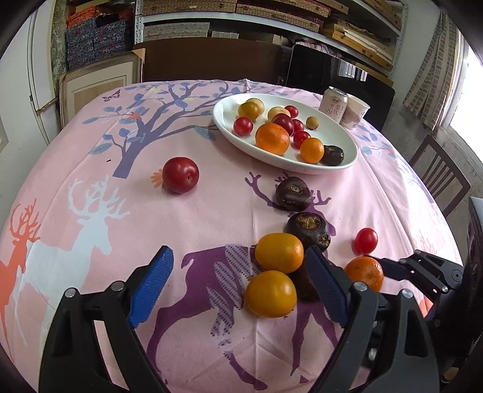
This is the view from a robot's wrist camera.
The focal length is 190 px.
**If a depth cutoff kept only the closer of the dark brown fruit at (292,194) and the paper cup, would the dark brown fruit at (292,194) be cut out?
[A] yes
[B] no**
B

**To push the paper cup off the farther of the photo's left and right edges, which side of it do I poke, left or right?
[A] left
[B] right**
B

**To stretch a string straight from the camera to one object, which needs the longer string, the paper cup or the dark brown fruit at (292,194)?
[A] the paper cup
[B] the dark brown fruit**
A

**Suppose the planner flips the frame vertically. Which side, right or left, holds the paper cup?
[A] right
[B] left**
A

**Which has less clearance from the photo's top edge, the paper cup or the dark brown fruit at (292,194)?
[A] the dark brown fruit
[B] the paper cup**
B

